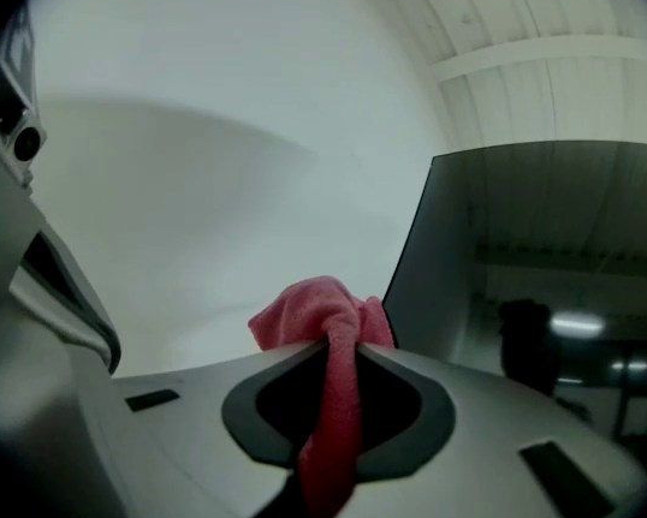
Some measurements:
> The spot at (480, 144) closer than 50 cm to the lens? (Y/N)
N
> Checking: how far is the spot at (450, 114) from my camera right now, in centimetres?
approx. 79.0 cm
> Using depth, how far is the spot at (473, 112) from the spot at (467, 131), in centimetres?
approx. 14.7 cm
